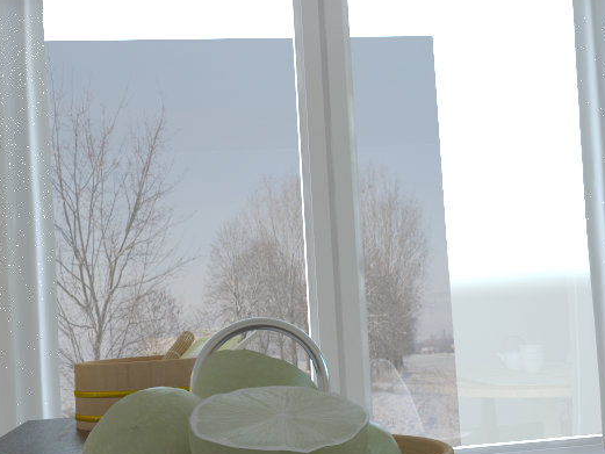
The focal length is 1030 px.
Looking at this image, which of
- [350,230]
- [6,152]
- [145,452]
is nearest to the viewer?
[145,452]

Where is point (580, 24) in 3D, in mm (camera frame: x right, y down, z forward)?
(1060, -772, 3845)

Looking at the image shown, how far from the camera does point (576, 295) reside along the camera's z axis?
3872 millimetres

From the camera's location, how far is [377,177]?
383 cm

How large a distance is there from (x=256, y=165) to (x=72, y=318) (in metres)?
0.84

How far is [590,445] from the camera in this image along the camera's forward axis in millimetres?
3794

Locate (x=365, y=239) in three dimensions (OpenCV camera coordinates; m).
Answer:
(0.23, 0.05, 3.80)

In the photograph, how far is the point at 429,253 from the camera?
12.6ft

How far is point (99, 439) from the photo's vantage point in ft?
1.72

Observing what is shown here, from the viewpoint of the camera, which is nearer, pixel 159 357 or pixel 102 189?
pixel 159 357

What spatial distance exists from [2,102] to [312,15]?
1.15m

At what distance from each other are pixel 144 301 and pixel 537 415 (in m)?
1.51

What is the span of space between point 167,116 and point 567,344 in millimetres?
1717

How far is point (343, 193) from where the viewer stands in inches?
149

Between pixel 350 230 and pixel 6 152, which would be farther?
pixel 350 230

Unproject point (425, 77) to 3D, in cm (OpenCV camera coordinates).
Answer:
(47, -57, 389)

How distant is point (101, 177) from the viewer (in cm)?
373

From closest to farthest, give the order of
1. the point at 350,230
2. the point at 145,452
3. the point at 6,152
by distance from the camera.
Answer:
1. the point at 145,452
2. the point at 6,152
3. the point at 350,230

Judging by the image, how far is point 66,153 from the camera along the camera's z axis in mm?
3721

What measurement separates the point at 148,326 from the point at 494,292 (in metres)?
1.28

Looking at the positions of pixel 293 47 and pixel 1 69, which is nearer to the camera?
pixel 1 69

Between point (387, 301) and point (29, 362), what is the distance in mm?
1262

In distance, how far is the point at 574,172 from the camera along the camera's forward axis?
3.91 m
